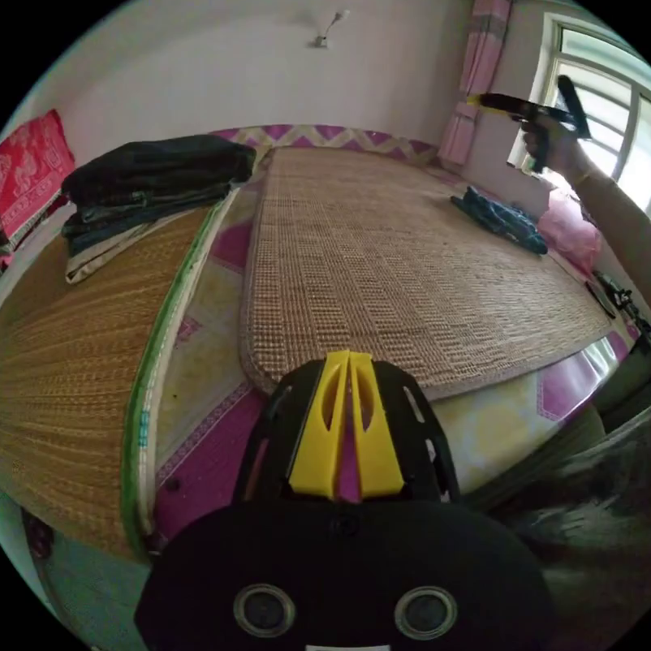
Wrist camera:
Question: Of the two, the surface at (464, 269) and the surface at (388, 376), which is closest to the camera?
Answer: surface at (388, 376)

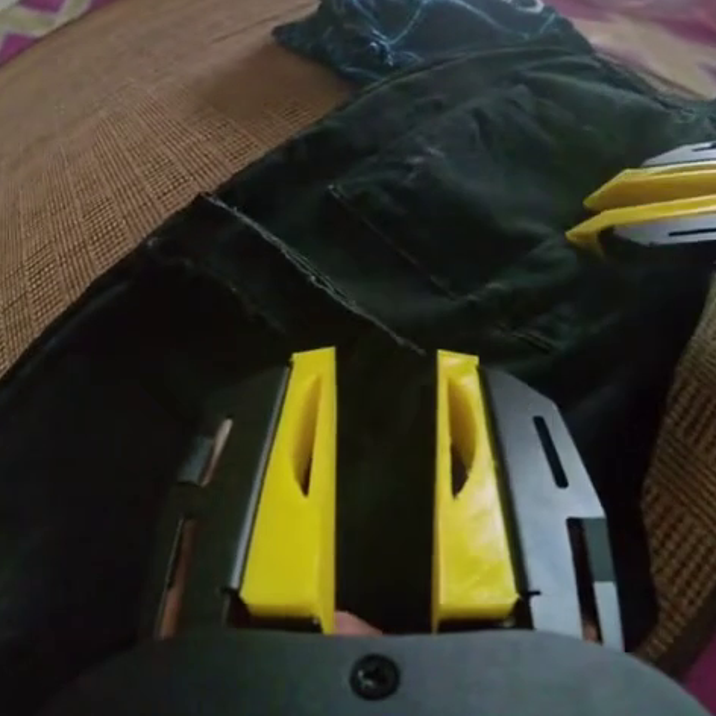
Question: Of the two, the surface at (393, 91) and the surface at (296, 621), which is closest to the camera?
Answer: surface at (296, 621)

